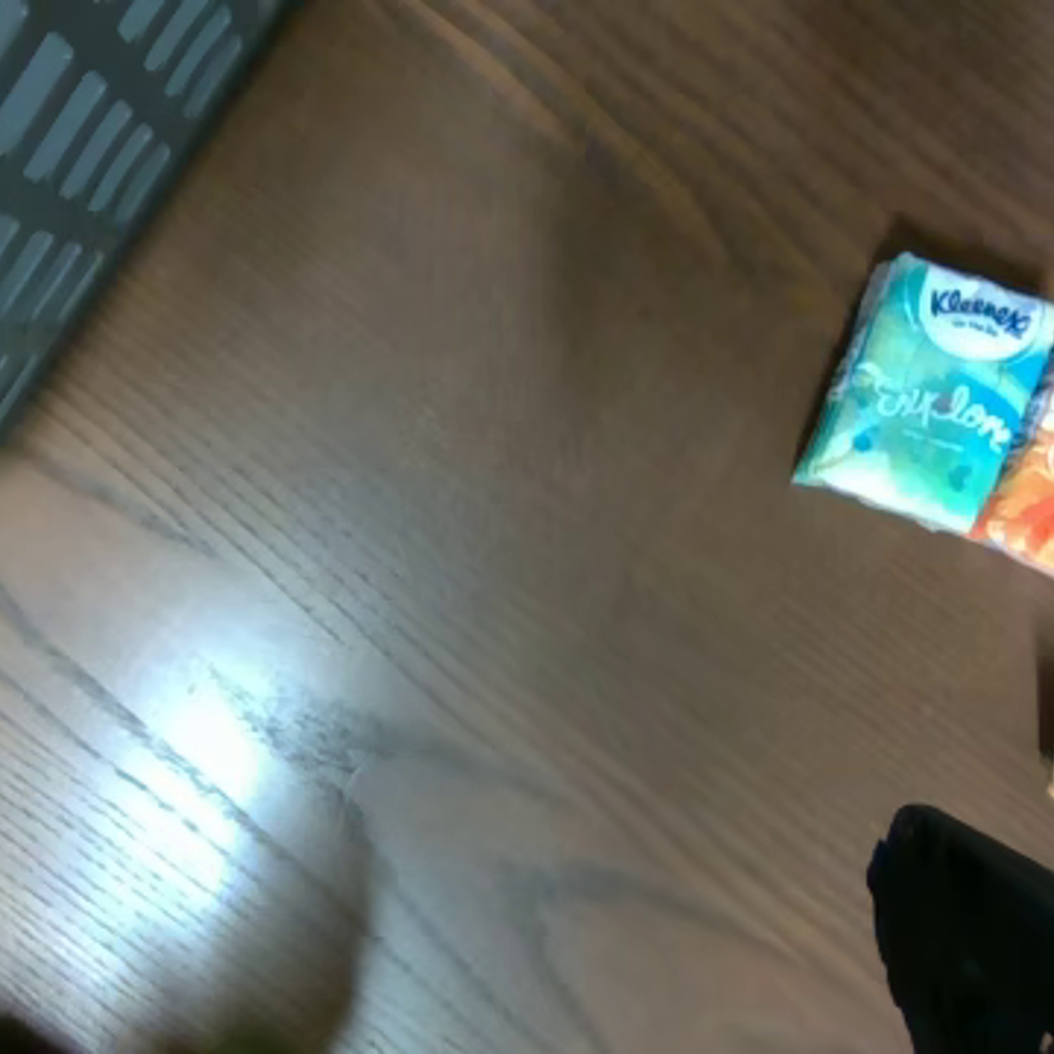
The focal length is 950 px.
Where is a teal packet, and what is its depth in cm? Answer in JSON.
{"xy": [955, 338], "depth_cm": 28.1}
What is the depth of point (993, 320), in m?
0.280
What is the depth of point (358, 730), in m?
0.337
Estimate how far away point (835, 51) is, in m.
0.304
